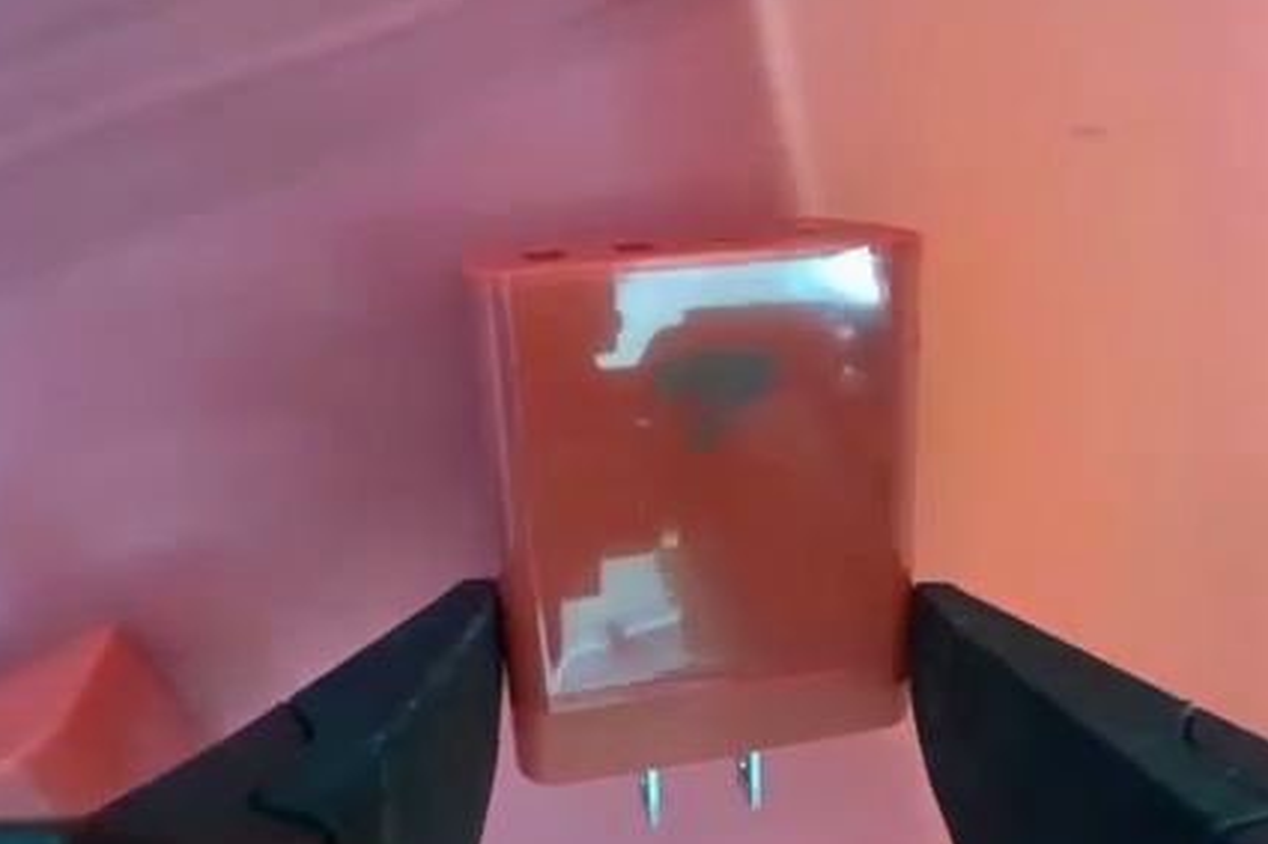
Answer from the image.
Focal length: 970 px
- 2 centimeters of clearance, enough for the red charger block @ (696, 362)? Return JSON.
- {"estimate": false}
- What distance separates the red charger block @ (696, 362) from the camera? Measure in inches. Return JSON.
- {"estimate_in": 3.6}
